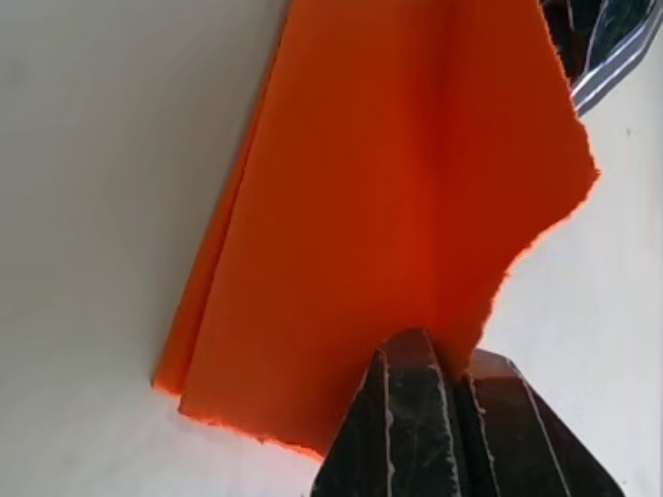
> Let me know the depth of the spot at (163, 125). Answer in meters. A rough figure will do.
0.10 m
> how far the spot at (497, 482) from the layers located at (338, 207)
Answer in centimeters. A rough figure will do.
5 cm
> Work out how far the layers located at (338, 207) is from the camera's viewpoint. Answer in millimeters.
106 mm
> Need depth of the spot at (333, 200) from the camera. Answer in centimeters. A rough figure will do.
11 cm
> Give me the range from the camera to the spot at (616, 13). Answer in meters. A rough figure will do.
0.11 m
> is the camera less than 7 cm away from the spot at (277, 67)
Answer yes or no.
No
